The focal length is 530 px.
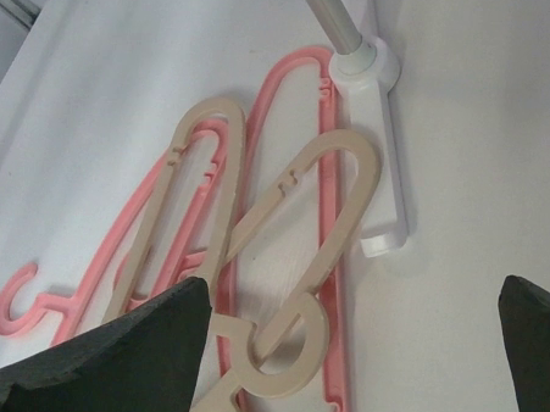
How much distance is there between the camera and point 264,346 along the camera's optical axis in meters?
0.386

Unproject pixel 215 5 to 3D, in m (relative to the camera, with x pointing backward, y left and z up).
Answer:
(-0.645, 0.067, 0.235)

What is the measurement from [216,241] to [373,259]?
14.4 centimetres

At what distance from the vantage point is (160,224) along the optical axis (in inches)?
20.17

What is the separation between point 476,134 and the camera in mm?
381

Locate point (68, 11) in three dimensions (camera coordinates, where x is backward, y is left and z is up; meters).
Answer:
(-0.833, 0.296, 0.283)

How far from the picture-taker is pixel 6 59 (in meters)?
0.924

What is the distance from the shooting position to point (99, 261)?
52.6 cm

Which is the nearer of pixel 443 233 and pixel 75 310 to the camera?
pixel 443 233

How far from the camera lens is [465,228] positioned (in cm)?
35.1

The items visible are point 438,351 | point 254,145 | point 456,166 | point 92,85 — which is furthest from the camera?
point 92,85

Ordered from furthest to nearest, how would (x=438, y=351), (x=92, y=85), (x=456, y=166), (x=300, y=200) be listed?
1. (x=92, y=85)
2. (x=300, y=200)
3. (x=456, y=166)
4. (x=438, y=351)

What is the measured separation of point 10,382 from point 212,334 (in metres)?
0.350

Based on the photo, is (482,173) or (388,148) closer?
(482,173)

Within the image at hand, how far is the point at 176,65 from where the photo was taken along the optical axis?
0.626 meters

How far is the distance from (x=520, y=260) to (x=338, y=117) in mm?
202

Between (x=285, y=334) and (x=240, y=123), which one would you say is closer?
(x=285, y=334)

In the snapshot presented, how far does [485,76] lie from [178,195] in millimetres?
296

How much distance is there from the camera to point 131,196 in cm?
55.3

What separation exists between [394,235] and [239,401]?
163 mm

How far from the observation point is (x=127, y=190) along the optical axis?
56.1 cm

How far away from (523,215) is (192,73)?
1.314ft

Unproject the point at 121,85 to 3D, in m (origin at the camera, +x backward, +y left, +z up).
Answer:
(-0.662, 0.177, 0.141)
